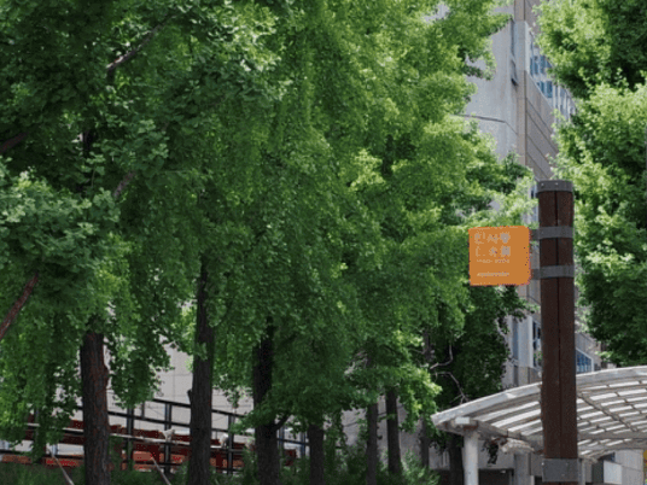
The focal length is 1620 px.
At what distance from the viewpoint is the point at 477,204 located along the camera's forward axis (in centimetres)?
3117

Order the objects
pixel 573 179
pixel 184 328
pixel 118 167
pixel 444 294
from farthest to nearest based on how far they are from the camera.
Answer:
1. pixel 573 179
2. pixel 444 294
3. pixel 184 328
4. pixel 118 167

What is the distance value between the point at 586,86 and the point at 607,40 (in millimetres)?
1008

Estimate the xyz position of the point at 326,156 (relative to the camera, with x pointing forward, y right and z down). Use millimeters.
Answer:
(17630, 36, -930)

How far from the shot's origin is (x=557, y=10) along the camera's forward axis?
30.5m

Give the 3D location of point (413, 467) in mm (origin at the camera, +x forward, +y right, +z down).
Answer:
(34142, 1895, 4758)

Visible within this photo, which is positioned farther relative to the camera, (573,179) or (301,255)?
(573,179)

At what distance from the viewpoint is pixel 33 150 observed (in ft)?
46.6

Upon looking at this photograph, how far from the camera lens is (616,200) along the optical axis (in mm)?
28285

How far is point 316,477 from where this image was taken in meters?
26.1

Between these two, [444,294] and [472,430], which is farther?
[444,294]

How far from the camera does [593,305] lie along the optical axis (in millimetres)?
29341

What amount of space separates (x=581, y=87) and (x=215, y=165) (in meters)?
15.4

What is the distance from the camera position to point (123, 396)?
56.4 feet

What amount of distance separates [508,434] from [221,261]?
371 cm

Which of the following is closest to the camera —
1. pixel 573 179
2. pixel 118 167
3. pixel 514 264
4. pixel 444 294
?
pixel 514 264

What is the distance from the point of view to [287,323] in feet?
63.2

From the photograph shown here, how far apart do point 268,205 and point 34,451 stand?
12.8 ft

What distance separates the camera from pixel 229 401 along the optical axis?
28372 mm

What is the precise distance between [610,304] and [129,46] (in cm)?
1587

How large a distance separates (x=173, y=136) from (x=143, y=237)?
1153mm

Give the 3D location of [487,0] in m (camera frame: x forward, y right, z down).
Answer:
(24.21, 2.43, -3.59)

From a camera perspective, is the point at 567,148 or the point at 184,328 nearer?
the point at 184,328
